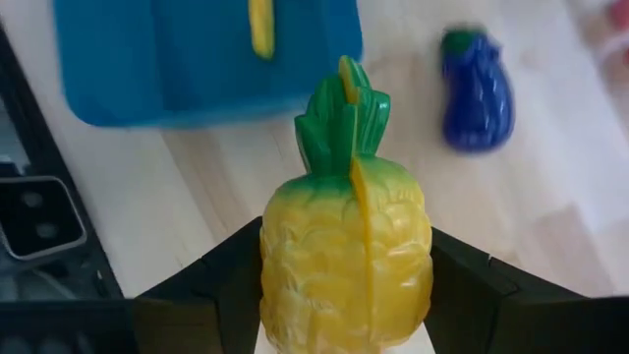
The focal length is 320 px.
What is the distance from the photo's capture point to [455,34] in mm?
175

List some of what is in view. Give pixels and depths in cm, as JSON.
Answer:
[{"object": "yellow toy pineapple", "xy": [344, 246], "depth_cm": 7.1}]

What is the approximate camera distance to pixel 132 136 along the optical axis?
0.657ft

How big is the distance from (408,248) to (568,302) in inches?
1.25

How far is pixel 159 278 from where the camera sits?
20.1cm

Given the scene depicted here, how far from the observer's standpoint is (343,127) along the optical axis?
0.080 meters

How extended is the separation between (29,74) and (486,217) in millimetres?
299

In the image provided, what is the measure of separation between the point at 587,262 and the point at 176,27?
288mm

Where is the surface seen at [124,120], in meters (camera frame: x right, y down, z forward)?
(-0.084, -0.025, 0.141)

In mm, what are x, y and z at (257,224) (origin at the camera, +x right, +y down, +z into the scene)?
(-16, 14, 96)

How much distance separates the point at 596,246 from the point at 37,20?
373 mm

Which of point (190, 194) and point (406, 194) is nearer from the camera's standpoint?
point (406, 194)

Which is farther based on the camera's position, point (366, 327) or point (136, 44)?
point (136, 44)

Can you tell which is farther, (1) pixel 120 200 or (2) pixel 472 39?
(1) pixel 120 200

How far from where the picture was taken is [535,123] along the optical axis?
0.187 meters

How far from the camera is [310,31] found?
0.629 ft

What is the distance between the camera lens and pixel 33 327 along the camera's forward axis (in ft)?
0.112

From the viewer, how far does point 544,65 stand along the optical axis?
0.186m
